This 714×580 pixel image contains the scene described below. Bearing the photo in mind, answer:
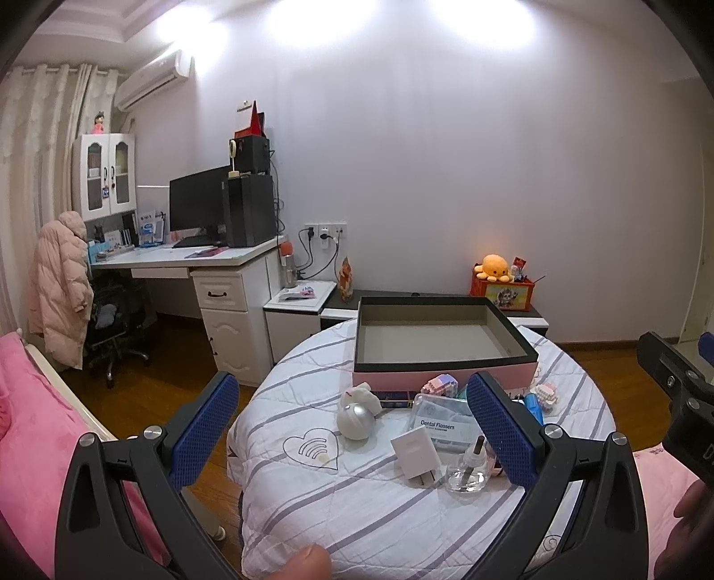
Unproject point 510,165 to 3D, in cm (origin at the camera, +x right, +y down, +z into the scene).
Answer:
(89.7, -72.1, 122.6)

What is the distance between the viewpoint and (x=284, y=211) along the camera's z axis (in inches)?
61.50

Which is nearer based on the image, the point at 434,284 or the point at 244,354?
the point at 244,354

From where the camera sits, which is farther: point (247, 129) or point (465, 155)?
point (465, 155)

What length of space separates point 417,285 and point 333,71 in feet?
4.532

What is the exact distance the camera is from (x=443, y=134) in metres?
1.245

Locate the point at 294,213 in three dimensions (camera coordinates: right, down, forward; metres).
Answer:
(-0.332, -0.474, 1.559)

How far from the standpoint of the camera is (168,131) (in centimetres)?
148.2

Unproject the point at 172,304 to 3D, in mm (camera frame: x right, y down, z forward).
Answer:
(-1547, 87, 2041)

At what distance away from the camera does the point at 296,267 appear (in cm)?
164.9

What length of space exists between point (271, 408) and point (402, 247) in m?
1.310

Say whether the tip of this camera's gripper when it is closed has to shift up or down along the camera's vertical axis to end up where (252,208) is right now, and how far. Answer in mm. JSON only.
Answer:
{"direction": "up", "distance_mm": 470}

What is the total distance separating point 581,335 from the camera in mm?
1462

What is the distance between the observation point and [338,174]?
143.1 cm

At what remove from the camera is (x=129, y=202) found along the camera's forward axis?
1673mm

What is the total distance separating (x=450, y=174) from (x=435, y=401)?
1362 millimetres

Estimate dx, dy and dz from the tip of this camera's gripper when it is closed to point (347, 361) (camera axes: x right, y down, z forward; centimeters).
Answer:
(-0.4, 7.9, 32.3)

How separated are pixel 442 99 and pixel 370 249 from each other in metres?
0.980

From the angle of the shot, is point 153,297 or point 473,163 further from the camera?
point 153,297

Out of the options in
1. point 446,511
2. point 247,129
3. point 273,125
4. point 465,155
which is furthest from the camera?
point 273,125

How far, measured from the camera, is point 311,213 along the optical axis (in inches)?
60.60

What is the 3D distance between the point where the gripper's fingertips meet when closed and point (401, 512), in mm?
194

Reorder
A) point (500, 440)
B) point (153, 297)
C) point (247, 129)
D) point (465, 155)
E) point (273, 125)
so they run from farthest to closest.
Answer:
point (153, 297)
point (273, 125)
point (465, 155)
point (247, 129)
point (500, 440)

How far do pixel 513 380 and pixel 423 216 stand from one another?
1231 millimetres

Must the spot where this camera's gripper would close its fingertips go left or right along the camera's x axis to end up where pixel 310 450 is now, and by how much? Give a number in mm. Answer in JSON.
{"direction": "left", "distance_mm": 45}

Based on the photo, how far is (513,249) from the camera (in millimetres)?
1394

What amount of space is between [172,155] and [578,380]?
2419 millimetres
